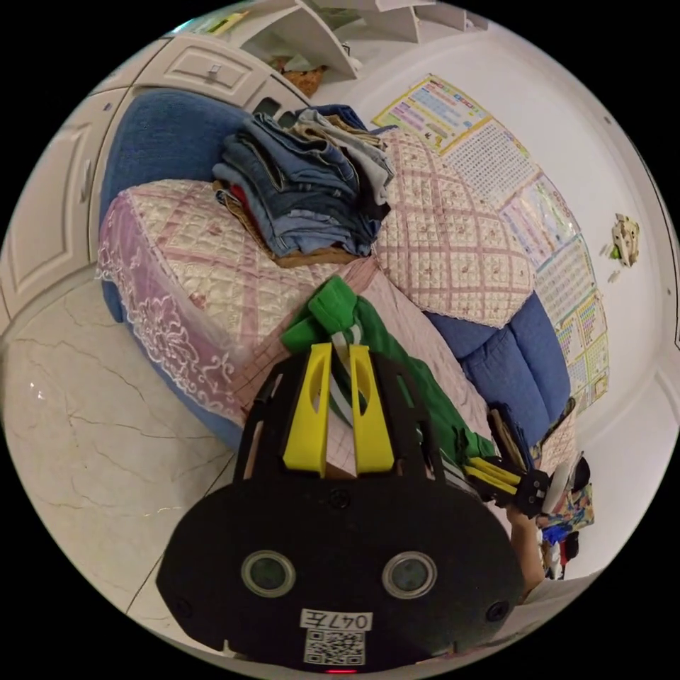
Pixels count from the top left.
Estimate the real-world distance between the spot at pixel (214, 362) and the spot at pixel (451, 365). 5.3 ft
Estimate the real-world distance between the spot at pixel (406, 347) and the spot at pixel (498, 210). 7.7 ft
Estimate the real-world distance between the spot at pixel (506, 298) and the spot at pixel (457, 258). 2.0 ft
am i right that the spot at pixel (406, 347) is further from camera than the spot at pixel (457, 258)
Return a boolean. False
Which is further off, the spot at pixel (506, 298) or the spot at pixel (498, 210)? The spot at pixel (498, 210)
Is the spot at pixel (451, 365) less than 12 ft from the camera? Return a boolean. True
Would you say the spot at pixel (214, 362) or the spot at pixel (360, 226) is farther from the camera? The spot at pixel (360, 226)
